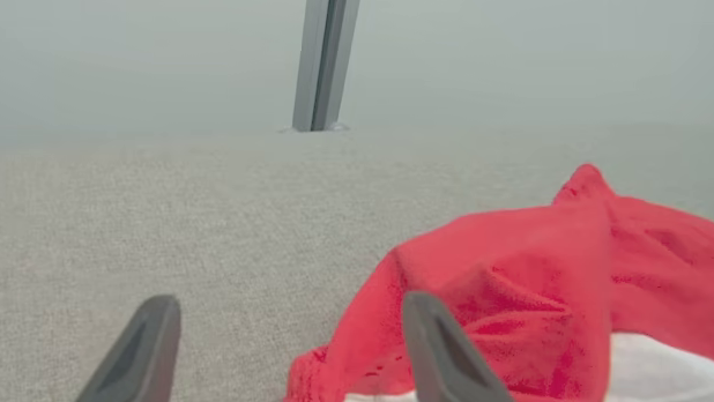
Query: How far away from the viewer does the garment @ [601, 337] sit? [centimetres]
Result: I'd estimate 14.8 centimetres.
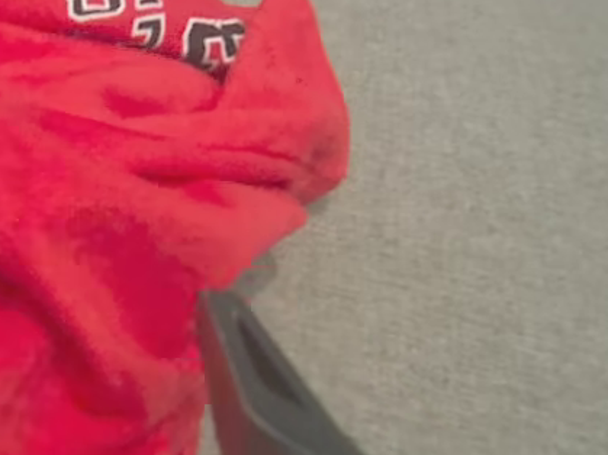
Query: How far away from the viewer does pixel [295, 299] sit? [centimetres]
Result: I'd estimate 16.4 centimetres.
